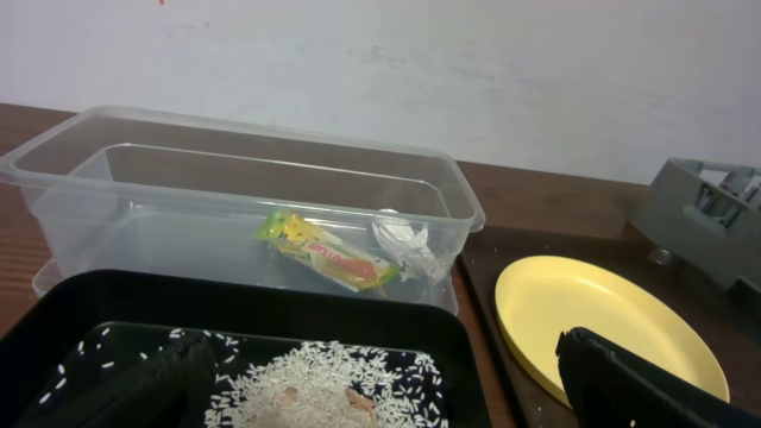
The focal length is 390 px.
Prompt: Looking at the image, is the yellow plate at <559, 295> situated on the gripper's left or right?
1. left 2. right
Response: 2. right

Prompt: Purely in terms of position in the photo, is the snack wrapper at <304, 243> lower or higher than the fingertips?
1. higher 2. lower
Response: 1. higher

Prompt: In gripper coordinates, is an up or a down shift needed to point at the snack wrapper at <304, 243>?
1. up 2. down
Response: 2. down

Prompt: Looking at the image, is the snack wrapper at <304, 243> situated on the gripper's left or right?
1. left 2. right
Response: 1. left

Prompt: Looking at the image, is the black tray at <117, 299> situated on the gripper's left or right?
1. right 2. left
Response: 2. left

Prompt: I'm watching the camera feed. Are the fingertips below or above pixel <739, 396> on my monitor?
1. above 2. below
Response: 1. above

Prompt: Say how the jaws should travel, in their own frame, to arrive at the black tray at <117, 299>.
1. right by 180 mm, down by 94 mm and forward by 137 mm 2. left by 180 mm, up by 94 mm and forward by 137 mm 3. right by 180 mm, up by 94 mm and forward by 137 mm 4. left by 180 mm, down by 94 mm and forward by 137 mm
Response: 4. left by 180 mm, down by 94 mm and forward by 137 mm

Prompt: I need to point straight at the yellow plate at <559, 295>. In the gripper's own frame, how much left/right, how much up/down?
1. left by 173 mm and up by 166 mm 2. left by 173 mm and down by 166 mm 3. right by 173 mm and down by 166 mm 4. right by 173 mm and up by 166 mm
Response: 3. right by 173 mm and down by 166 mm

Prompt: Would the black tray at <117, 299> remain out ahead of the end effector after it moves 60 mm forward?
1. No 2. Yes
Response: 2. Yes

